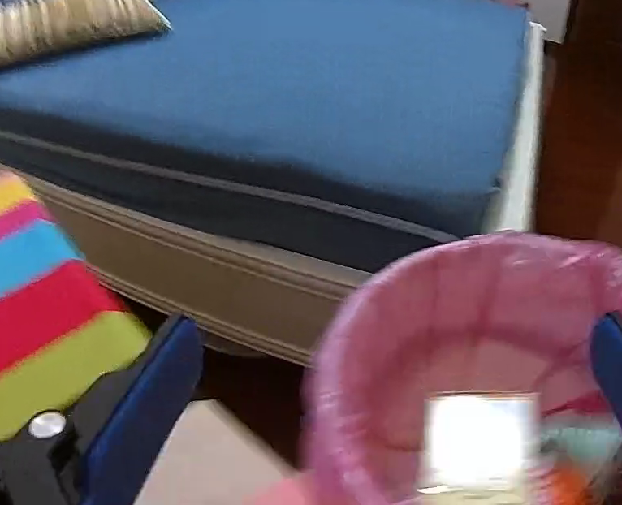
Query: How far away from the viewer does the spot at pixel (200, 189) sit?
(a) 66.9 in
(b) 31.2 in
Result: b
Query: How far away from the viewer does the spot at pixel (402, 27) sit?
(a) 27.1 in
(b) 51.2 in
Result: b
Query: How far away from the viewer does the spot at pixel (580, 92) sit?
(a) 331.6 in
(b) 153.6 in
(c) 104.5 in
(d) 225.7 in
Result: c
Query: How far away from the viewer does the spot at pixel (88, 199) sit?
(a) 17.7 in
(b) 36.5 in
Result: b
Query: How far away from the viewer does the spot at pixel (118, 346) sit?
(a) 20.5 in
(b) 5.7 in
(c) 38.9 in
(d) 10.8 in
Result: d
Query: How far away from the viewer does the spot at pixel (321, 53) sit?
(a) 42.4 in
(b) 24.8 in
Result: a
